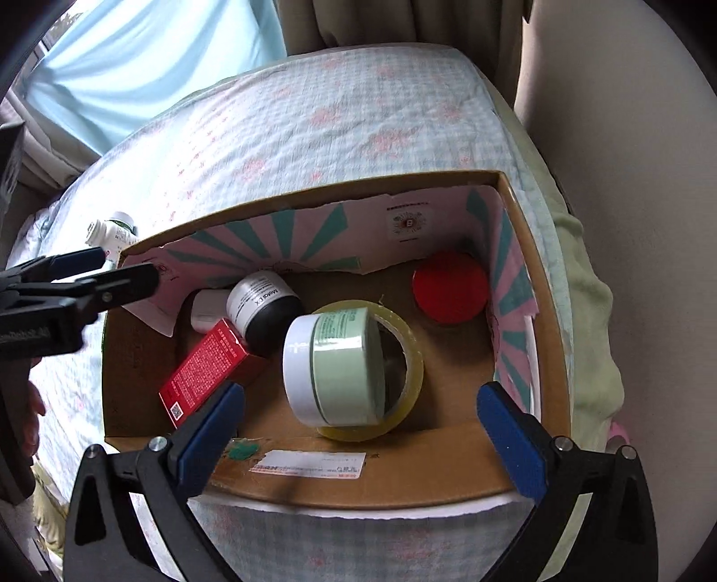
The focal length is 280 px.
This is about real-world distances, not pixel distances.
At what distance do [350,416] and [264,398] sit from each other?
0.12m

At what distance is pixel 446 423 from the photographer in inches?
7.19

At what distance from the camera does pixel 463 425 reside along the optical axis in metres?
0.17

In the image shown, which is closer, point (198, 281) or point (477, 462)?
point (477, 462)

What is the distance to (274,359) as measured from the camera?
22.5 cm

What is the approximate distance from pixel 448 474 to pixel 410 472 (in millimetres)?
20

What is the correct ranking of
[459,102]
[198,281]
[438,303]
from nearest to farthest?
1. [438,303]
2. [198,281]
3. [459,102]

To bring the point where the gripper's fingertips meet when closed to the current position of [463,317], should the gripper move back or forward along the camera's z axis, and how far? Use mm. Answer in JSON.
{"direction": "forward", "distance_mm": 40}

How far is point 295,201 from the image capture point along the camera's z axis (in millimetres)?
153

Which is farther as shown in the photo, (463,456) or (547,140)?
(547,140)

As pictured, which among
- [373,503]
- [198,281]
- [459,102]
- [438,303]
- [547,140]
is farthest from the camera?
[547,140]

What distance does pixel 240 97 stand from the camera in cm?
38.0

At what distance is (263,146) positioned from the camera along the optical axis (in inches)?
12.33

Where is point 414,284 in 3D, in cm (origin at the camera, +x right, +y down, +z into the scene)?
(3.7, -1.5, 17.9)

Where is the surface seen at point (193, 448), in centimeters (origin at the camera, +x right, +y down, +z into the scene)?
(-5.1, 4.4, 6.6)

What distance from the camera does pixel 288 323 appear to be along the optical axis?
195 millimetres

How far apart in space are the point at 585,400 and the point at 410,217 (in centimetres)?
22.2

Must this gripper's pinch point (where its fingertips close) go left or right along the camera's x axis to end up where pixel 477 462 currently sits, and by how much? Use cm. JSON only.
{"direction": "right", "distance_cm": 6.0}

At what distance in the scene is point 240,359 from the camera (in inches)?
7.42

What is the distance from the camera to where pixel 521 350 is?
131mm

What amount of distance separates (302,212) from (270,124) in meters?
0.29

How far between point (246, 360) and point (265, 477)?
93 mm

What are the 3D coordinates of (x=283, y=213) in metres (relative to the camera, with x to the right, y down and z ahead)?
(-0.047, -0.058, 0.160)

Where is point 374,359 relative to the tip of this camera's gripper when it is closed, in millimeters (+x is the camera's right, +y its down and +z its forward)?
(7, -9, 11)

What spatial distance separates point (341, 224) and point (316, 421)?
0.12 metres

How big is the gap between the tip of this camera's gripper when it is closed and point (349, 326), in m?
0.03

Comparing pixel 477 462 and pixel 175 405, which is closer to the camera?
pixel 477 462
